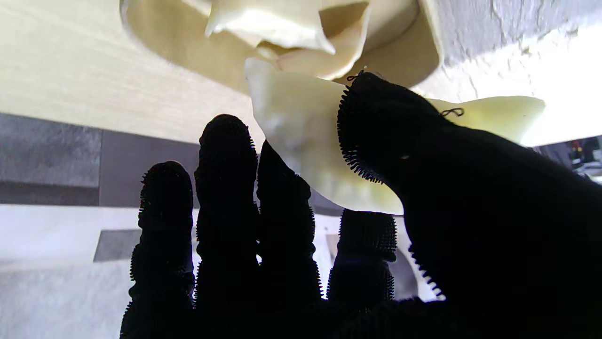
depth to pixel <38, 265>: 0.243 metres
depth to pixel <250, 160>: 0.098 metres
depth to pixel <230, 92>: 0.261 metres
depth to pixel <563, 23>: 0.195 metres
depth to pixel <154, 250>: 0.096 metres
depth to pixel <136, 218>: 0.316 metres
